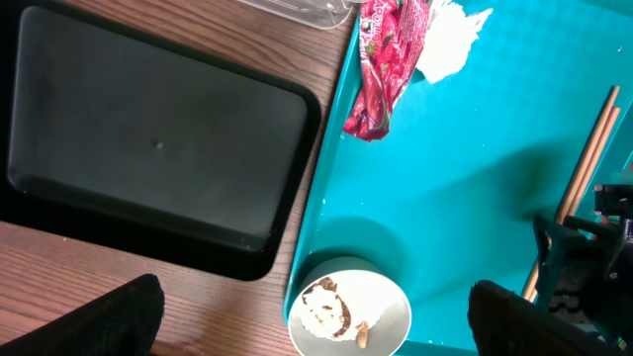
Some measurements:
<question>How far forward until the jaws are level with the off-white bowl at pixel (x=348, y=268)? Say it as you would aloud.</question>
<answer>seven inches</answer>
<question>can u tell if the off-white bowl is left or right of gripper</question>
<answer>right</answer>
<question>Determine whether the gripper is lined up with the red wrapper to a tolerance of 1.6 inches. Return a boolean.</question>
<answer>false</answer>
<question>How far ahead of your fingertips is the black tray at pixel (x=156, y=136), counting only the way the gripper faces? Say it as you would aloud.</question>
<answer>eight inches</answer>
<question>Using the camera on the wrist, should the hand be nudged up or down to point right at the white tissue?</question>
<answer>up</answer>
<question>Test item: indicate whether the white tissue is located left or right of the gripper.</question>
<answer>right</answer>
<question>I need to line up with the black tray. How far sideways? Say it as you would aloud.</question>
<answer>six inches to the left</answer>
